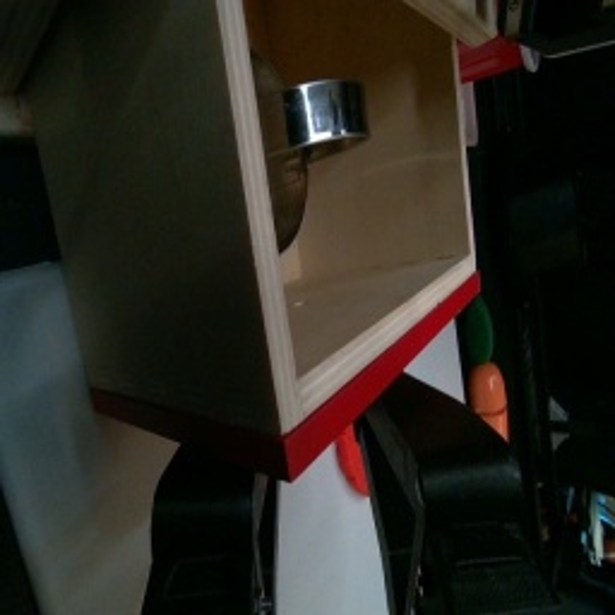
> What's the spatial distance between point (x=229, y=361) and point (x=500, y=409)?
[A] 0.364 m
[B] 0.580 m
[A]
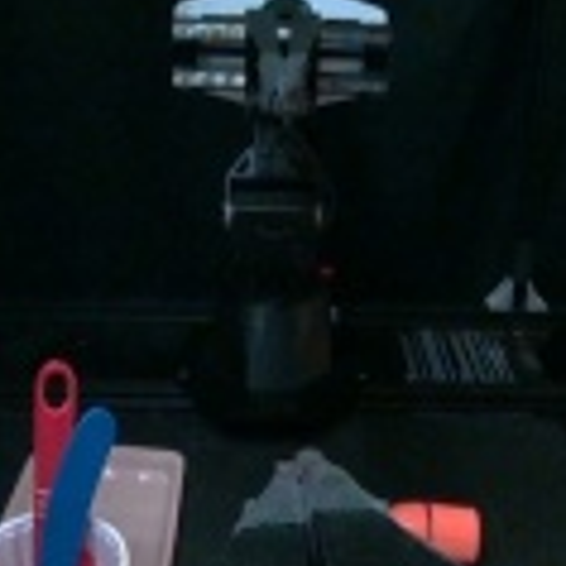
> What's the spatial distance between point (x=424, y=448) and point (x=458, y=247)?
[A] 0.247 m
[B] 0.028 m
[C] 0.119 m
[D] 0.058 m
[A]
